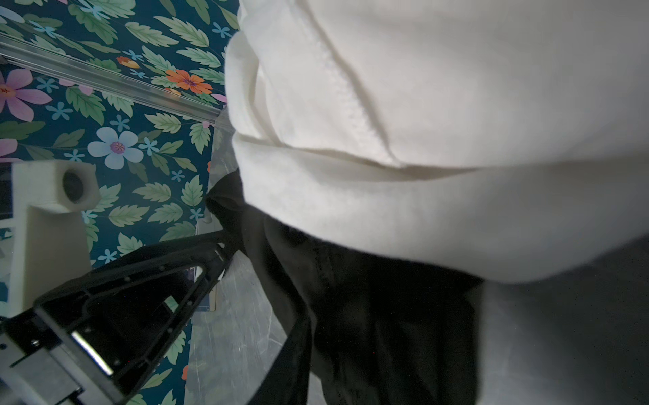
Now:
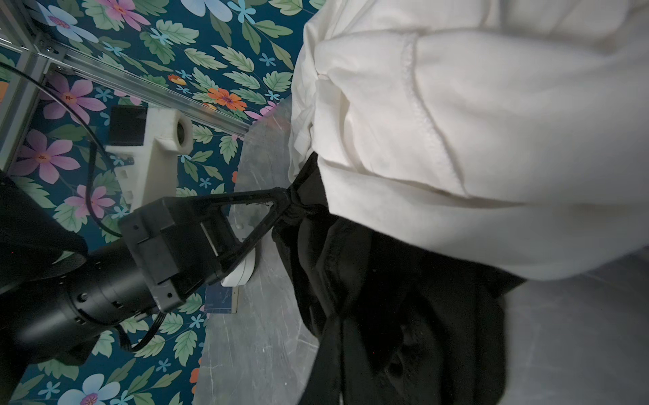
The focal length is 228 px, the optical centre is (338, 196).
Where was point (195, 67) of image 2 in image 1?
[143, 46]
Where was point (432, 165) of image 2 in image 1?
[345, 121]
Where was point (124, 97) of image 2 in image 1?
[72, 86]
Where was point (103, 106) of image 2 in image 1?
[49, 98]
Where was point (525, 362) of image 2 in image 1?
[500, 370]
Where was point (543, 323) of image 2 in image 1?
[521, 321]
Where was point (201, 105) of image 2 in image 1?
[163, 91]
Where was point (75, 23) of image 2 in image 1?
out of view
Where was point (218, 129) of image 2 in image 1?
[187, 116]
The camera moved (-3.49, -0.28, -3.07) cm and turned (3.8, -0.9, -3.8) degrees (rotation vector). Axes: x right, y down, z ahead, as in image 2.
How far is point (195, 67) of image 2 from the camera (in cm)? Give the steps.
In image 1: (143, 46)
Lens distortion: small, but non-square pixels can throw off triangulation
Estimated depth ≈ 45.2 cm
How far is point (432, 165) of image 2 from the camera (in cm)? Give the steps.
In image 1: (345, 121)
Lens distortion: small
Without the rotation = (345, 121) rotated by (-3.8, 0.9, 3.8) degrees = (353, 138)
Parallax in x = 353 - 432 = -79 px
Pixels from centre = 353 - 338 = 15 px
Depth = (focal length × move right - pixels from centre × move ahead) / parallax = (228 × (-3.49) - 15 × (-3.07)) / (-79) = (-795.72 - (-46.05)) / (-79) = -749.67 / (-79) = 9.5 cm
